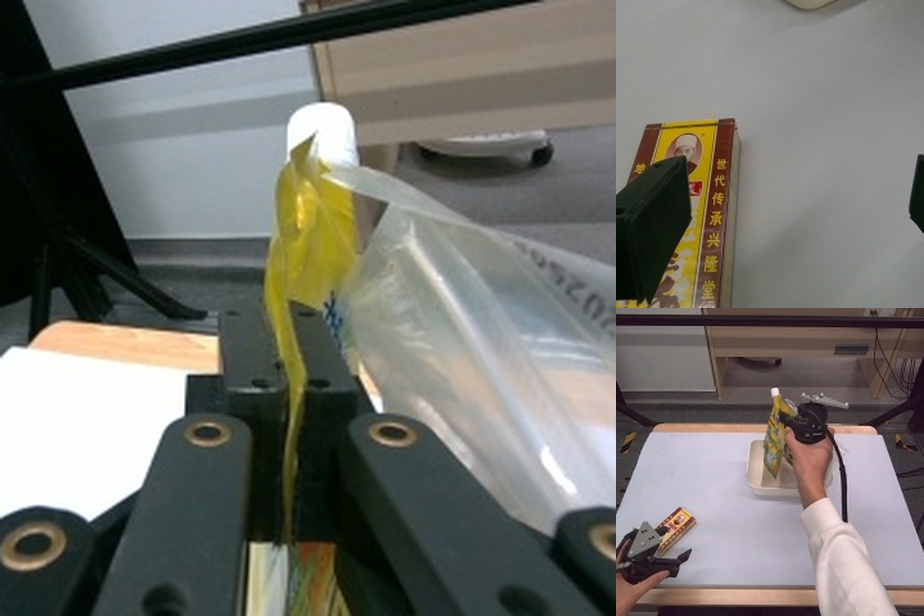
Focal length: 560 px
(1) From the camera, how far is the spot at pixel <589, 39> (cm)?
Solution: The camera is 113 cm from the spot at pixel <589, 39>.
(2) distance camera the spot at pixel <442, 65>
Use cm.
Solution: 122 cm from the camera.
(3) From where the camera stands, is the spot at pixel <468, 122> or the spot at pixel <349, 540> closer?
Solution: That's the spot at pixel <349, 540>.
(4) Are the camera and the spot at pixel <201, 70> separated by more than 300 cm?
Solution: no
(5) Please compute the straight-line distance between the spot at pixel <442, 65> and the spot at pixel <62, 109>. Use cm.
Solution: ~85 cm
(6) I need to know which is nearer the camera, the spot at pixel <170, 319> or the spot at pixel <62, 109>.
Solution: Should be the spot at pixel <62, 109>.
